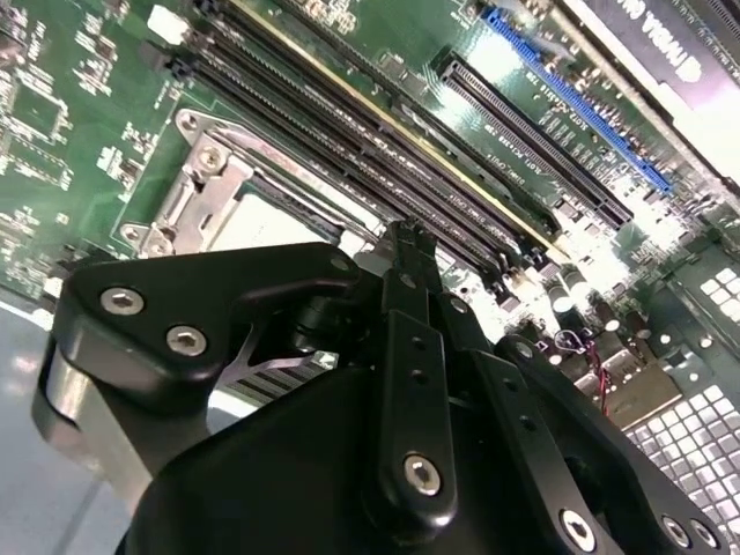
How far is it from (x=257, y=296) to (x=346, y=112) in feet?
0.280

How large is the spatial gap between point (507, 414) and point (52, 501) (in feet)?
0.558

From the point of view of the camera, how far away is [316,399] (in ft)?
0.261

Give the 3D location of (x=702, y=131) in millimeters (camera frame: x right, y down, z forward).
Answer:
(66, -28, 89)

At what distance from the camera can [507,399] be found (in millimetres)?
88

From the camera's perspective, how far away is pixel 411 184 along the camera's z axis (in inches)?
6.62

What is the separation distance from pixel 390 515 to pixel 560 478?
1.23 inches

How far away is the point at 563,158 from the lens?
0.155m

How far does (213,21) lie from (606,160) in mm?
140

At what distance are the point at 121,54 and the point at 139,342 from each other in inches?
4.78

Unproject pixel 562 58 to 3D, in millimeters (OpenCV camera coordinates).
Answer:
(47, -52, 109)

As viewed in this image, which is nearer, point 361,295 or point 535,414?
point 535,414

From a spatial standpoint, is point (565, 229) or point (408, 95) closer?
point (408, 95)

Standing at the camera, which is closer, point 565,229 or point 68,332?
point 68,332

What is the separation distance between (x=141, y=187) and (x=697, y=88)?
17.3 cm

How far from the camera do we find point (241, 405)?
238 millimetres

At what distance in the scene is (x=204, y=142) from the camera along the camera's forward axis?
15.9 cm

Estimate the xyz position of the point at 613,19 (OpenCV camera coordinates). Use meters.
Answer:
(0.043, -0.044, 0.079)

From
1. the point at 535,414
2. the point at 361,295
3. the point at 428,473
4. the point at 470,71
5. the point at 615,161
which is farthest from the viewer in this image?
the point at 615,161

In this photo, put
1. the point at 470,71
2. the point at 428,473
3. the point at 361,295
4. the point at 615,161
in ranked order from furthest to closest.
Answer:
the point at 615,161
the point at 470,71
the point at 361,295
the point at 428,473

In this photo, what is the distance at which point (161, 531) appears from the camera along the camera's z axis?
0.051m

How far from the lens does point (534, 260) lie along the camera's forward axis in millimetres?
171

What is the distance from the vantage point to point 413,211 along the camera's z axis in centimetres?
17.5
